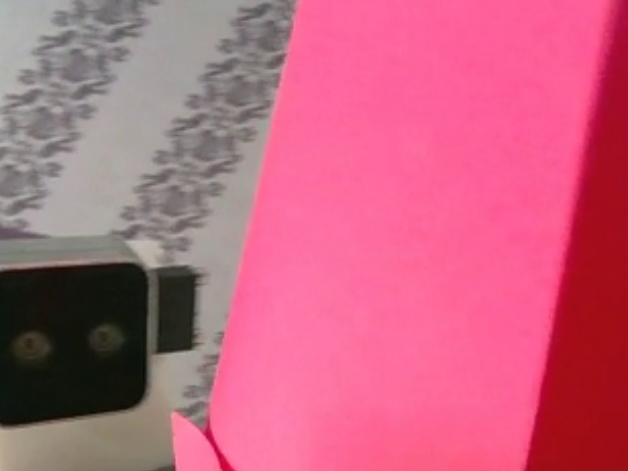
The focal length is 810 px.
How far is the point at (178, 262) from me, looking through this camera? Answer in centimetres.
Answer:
78.4 cm
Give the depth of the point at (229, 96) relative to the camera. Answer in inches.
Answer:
31.5 in
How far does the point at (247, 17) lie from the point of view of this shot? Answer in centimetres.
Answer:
80.6 cm
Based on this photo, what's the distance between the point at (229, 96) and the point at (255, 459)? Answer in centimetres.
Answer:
72.0 cm
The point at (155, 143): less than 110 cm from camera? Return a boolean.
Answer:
true
